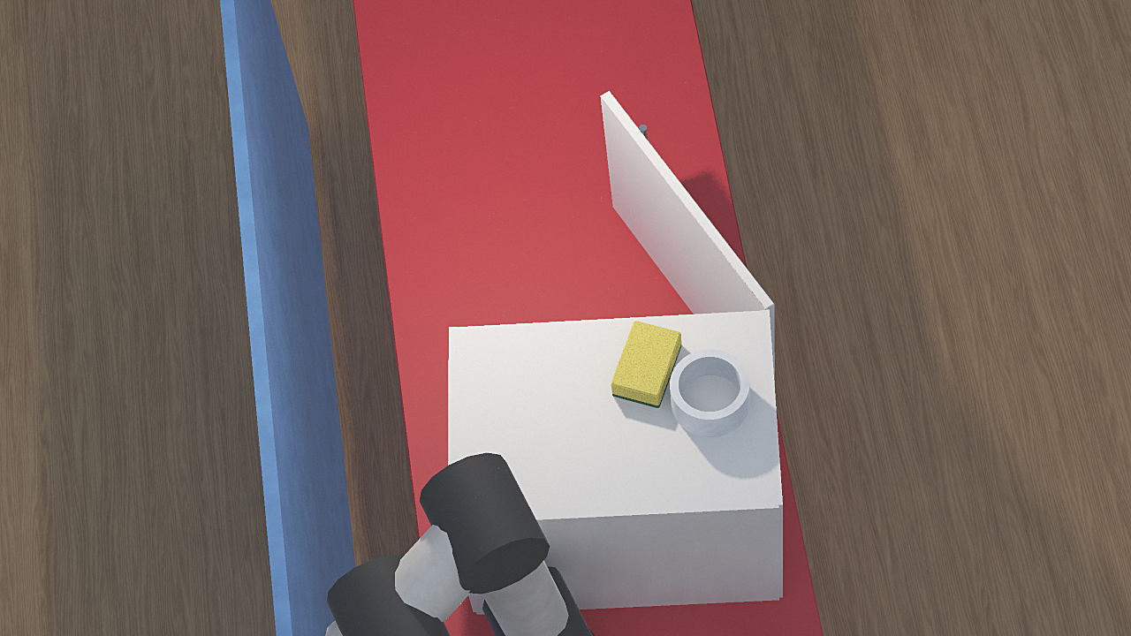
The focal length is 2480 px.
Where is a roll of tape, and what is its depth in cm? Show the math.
Position in the image: (703, 367)
Edges: (709, 349), (709, 436)
Apparent size = 436 − 349 = 87 px
Real size ≈ 10.8 cm
Distance = focal length × real size / apparent size = 2480 × 10.8 / 87 = 307.9 cm
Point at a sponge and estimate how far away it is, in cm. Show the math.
Position in the image: (646, 364)
Edges: (633, 401), (659, 327)
Apparent size = √((659 − 633)² + (401 − 327)²) = 78 px
Real size ≈ 10.0 cm
Distance = focal length × real size / apparent size = 2480 × 10.0 / 78 = 317.9 cm
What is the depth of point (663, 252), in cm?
341.3
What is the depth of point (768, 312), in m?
3.108
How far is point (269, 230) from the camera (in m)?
3.575
